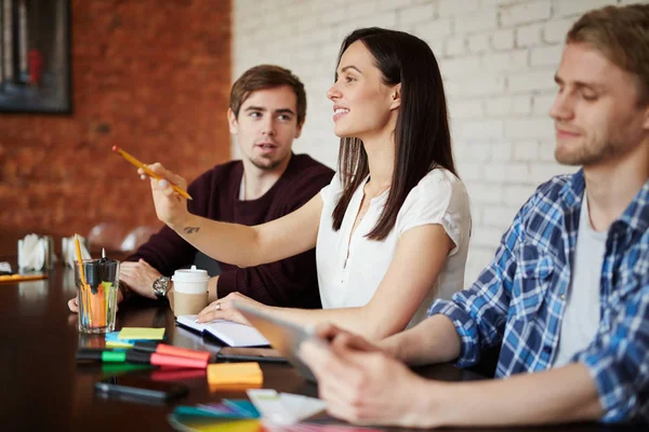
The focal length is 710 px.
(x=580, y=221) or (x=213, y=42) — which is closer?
(x=580, y=221)

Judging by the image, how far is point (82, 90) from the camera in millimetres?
4562

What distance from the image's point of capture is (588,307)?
123 centimetres

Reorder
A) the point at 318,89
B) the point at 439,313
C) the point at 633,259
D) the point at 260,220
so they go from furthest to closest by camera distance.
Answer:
the point at 318,89
the point at 260,220
the point at 439,313
the point at 633,259

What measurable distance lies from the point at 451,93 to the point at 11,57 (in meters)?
2.72

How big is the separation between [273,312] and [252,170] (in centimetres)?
101

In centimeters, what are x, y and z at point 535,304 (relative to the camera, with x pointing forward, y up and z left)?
(130, -16, -39)

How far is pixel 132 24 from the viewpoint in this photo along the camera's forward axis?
471 cm

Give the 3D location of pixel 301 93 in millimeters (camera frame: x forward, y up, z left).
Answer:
(2580, 447, 85)

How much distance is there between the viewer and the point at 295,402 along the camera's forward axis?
1020 mm

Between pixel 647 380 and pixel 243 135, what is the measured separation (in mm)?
1770

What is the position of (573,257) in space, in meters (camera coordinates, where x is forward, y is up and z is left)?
(1.27, -0.07, -0.45)

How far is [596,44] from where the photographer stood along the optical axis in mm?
1161

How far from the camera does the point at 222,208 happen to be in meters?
2.58

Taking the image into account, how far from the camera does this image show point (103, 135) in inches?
183

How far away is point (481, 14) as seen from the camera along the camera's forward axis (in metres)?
2.96

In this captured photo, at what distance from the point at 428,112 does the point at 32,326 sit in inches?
41.0

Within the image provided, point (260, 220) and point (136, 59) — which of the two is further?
point (136, 59)

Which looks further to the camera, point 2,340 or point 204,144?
point 204,144

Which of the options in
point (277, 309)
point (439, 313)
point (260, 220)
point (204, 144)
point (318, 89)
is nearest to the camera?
point (439, 313)

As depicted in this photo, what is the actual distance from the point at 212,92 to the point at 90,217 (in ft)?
4.00

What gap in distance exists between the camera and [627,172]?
118cm

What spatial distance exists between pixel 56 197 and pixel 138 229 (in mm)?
1599
